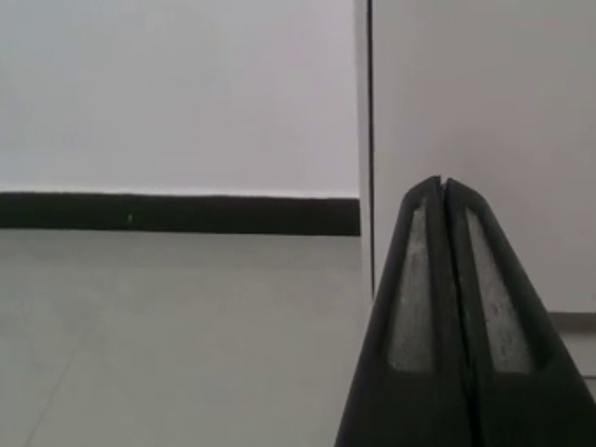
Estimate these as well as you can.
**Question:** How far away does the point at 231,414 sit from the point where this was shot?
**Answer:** The point at 231,414 sits about 71.1 centimeters away.

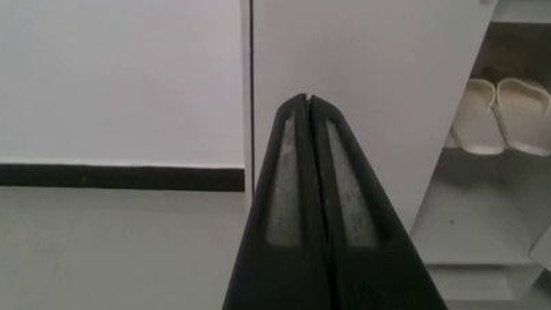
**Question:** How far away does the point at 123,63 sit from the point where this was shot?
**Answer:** The point at 123,63 sits about 78.6 centimeters away.

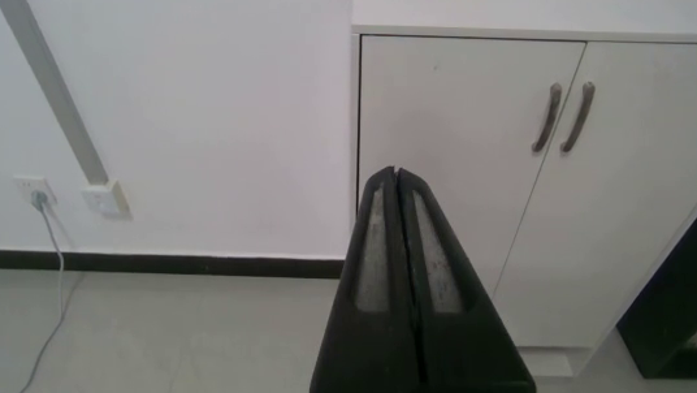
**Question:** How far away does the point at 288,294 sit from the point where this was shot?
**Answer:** The point at 288,294 sits about 109.1 centimeters away.

